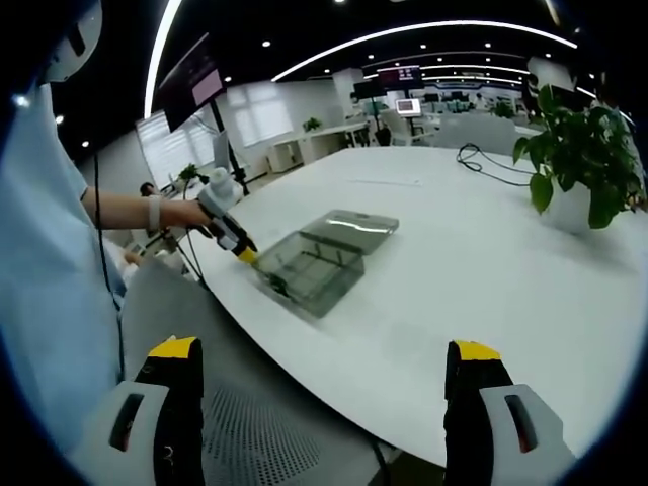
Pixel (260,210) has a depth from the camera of 72.4 cm.
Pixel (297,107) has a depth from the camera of 497.3 cm.
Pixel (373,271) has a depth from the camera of 33.6 cm.
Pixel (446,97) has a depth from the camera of 431.5 cm.
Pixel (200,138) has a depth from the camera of 386.7 cm.
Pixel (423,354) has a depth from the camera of 20.1 cm.
